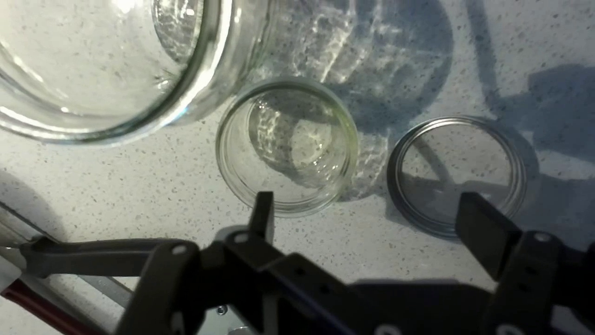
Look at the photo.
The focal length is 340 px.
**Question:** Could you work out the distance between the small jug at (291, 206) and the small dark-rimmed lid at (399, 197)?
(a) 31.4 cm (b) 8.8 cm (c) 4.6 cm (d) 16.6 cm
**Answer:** (b)

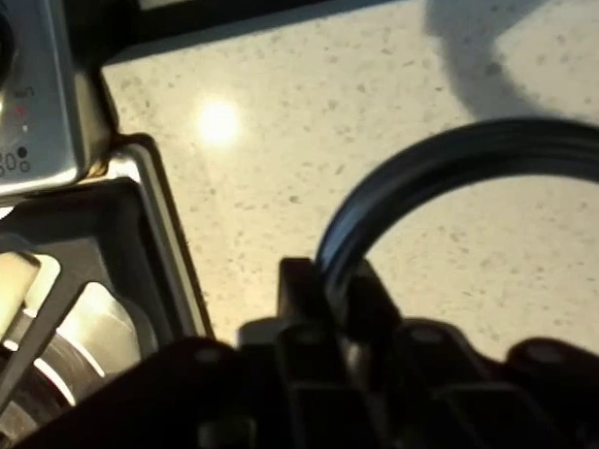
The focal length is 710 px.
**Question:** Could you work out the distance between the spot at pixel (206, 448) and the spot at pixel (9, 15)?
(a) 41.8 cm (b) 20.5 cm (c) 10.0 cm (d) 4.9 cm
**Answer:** (b)

